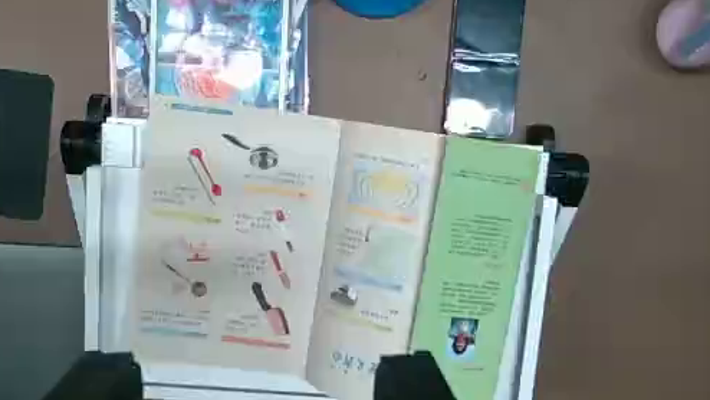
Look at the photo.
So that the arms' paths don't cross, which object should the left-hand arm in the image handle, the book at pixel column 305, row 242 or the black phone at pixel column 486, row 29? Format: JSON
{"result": "the book"}
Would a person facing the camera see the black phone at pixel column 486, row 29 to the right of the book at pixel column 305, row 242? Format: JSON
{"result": "no"}
